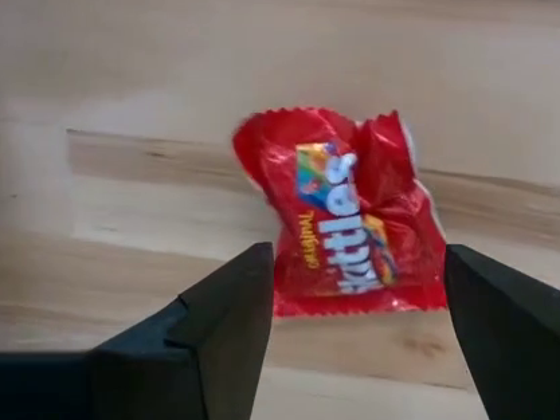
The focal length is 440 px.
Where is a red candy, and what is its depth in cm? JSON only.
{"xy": [360, 250], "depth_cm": 13.1}
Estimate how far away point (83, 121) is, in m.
0.154
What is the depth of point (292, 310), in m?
0.154
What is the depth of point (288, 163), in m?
0.126
